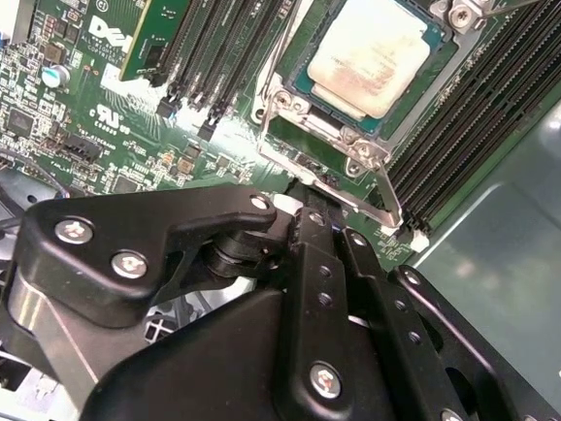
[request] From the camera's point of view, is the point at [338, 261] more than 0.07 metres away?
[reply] Yes
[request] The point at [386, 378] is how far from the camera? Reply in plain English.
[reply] The point at [386, 378] sits about 0.077 metres away.
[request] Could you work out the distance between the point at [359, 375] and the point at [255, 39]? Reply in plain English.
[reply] Roughly 0.147 metres.
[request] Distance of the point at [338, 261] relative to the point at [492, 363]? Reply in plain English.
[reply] Around 0.046 metres.
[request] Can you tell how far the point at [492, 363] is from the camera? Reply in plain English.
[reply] The point at [492, 363] sits about 0.094 metres away.
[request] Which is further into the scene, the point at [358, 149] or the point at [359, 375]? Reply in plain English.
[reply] I'd go with the point at [358, 149].
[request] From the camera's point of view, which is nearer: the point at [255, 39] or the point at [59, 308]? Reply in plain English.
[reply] The point at [59, 308] is closest.
